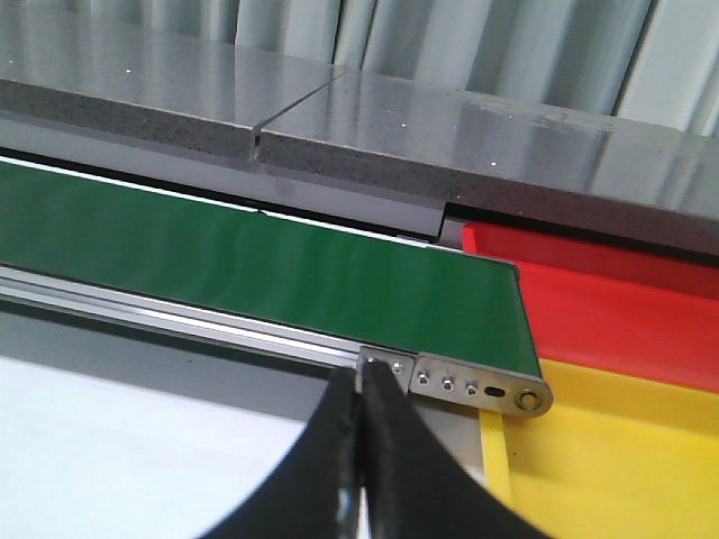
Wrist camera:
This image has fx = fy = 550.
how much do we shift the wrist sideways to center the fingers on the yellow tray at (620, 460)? Relative to the jaws, the side-to-side position of the yellow tray is 17.0 centimeters to the right.
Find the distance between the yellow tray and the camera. The yellow tray is at a depth of 36.8 centimeters.
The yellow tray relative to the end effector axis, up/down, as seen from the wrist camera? In the gripper frame, the vertical correction needed to align with the yellow tray is 18.4 centimeters down.
